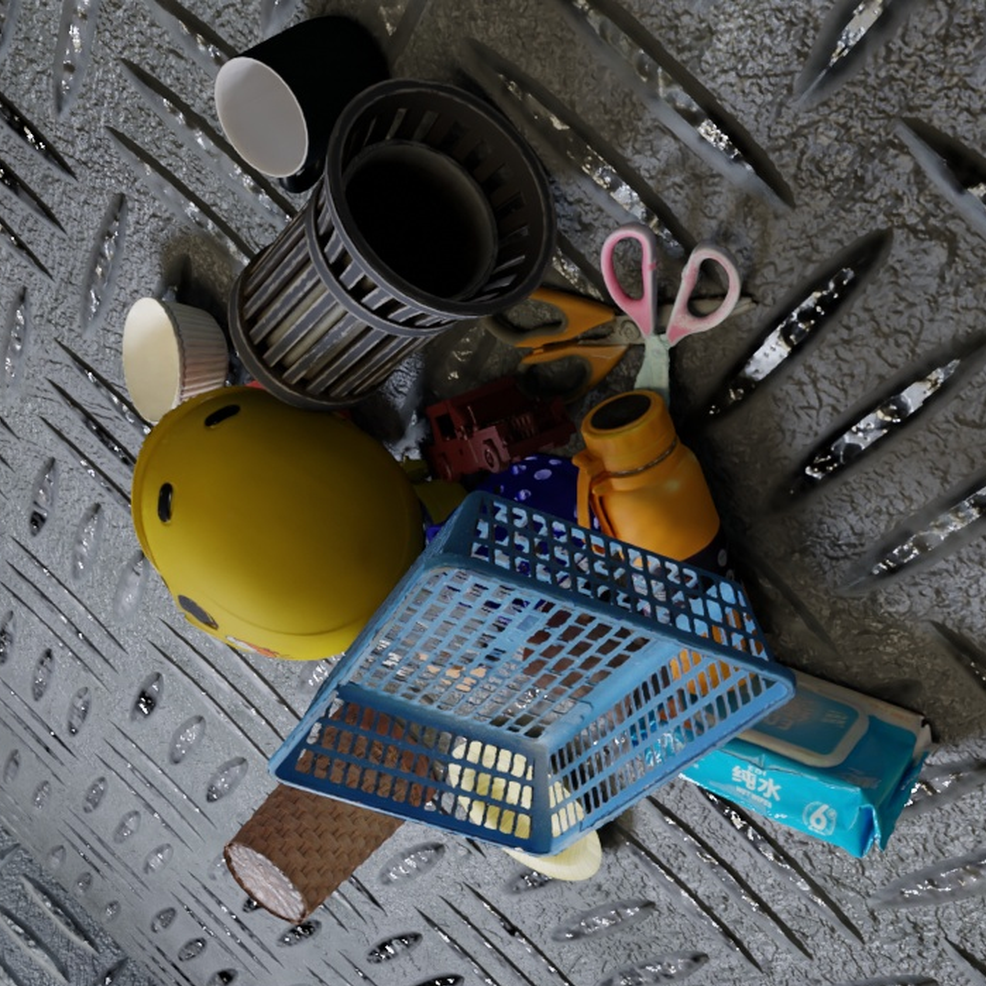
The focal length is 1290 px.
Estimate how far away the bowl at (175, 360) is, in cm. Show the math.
Opposite edges: (152, 297), (152, 424)
True size ≈ 11.8 cm
Size in the image = 424 - 297 = 127 px
Depth = focal length * true size / size in the image = 1290 * 11.8 / 127 = 119.9 cm
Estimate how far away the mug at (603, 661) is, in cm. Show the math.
Opposite edges: (516, 663), (688, 663)
True size ≈ 14.1 cm
Size in the image = 688 - 516 = 172 px
Depth = focal length * true size / size in the image = 1290 * 14.1 / 172 = 105.8 cm
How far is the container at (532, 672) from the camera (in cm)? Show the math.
Opposite edges: (270, 768), (793, 678)
True size ≈ 38.3 cm
Size in the image = sqrt((793 - 270)^2 + (768 - 678)^2) = 531 px
Depth = focal length * true size / size in the image = 1290 * 38.3 / 531 = 93.0 cm
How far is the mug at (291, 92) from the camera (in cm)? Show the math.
Opposite edges: (349, 16), (247, 163)
True size ≈ 12.5 cm
Size in the image = sqrt((349 - 247)^2 + (163 - 16)^2) = 179 px
Depth = focal length * true size / size in the image = 1290 * 12.5 / 179 = 90.1 cm
